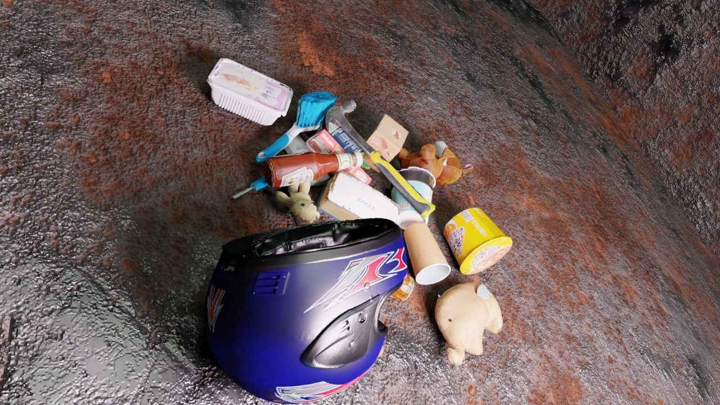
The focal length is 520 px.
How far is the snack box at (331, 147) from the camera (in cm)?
112.6
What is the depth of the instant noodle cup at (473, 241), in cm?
122.3
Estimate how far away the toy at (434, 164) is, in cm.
130.9
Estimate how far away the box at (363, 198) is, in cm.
109.8
